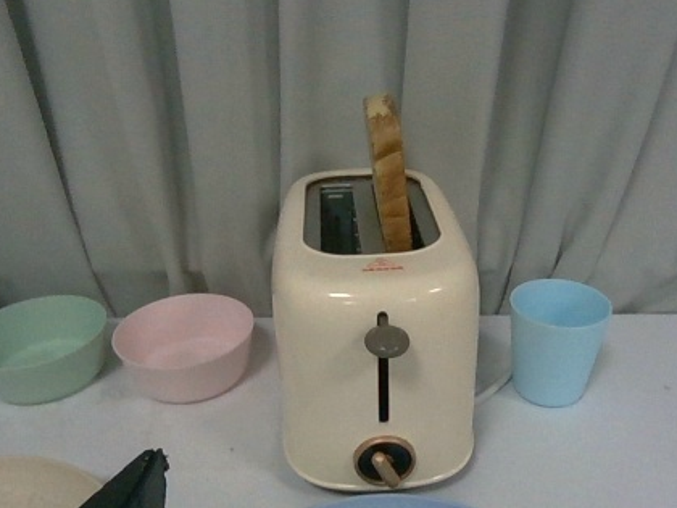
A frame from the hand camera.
In this wrist photo, which way must the blue cup be shifted sideways to sit at the horizontal centre? left
Does the blue cup stay within the width that fits between gripper fingers opened to 0.1 metres? Reply YES or NO. YES
